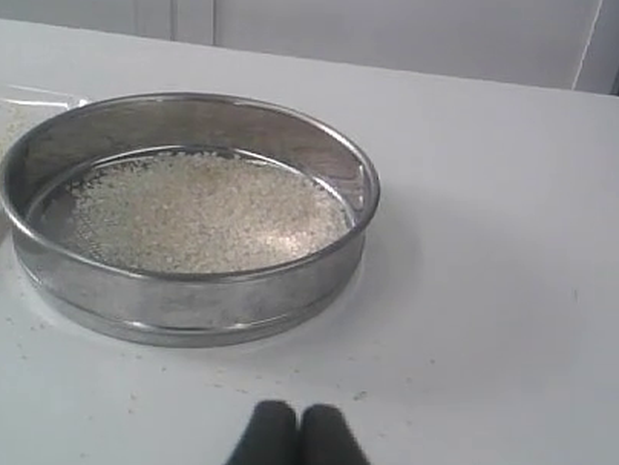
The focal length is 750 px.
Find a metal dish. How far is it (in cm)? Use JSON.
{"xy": [163, 309], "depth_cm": 35.2}
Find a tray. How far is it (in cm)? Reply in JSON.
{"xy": [13, 109], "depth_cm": 56.0}
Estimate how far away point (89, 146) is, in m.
0.483
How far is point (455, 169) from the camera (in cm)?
54.8
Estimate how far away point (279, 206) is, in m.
0.469
